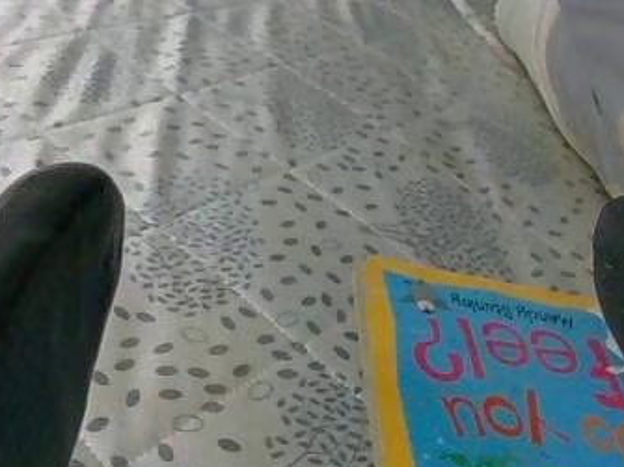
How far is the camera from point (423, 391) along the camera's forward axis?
34.6 cm

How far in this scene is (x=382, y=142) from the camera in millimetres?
517

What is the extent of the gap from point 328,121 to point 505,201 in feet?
0.43

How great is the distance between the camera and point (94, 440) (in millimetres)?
297

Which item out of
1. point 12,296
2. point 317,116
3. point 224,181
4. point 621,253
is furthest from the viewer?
point 317,116

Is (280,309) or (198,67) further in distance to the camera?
(198,67)

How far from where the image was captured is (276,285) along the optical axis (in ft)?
1.26

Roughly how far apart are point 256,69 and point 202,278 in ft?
0.77

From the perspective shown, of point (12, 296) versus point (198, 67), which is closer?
point (12, 296)

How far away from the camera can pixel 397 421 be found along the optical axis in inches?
12.97

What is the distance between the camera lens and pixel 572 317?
0.41 meters

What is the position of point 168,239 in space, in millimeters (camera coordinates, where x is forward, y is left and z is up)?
(395, 74, -2)

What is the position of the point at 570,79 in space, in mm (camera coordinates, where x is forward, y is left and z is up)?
(548, -191, 114)

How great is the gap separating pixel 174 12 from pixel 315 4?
141mm

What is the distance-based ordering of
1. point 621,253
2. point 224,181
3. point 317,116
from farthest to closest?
point 317,116, point 224,181, point 621,253

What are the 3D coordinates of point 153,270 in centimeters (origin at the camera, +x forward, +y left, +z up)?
(37.4, 7.8, -1.8)

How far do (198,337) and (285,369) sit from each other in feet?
0.14

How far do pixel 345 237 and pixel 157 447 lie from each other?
17.0cm

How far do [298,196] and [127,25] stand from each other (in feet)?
0.76

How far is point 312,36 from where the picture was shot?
2.056ft

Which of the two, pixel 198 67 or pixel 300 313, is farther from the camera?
pixel 198 67

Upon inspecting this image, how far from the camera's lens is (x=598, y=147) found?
0.50 meters

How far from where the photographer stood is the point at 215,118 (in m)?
0.49
